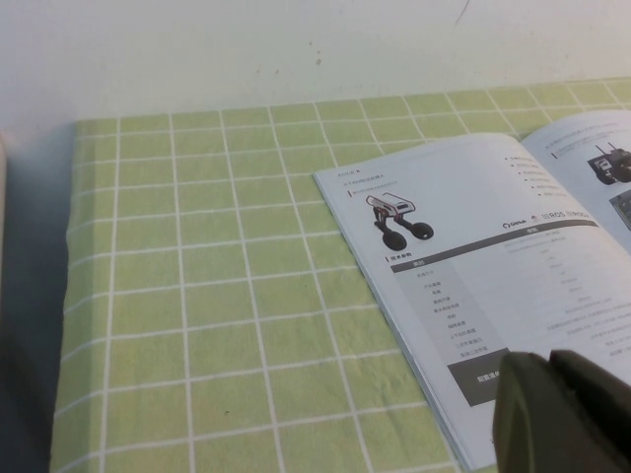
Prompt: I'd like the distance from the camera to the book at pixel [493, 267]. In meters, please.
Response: The depth is 0.455m.

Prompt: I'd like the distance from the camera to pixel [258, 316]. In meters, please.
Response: The depth is 0.412m.

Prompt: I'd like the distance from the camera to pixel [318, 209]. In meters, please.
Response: The depth is 0.502m.

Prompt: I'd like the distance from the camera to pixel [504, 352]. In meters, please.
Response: The depth is 0.399m.

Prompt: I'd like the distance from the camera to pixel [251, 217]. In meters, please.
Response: The depth is 0.489m.

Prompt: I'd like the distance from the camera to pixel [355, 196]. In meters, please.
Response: The depth is 0.515m.

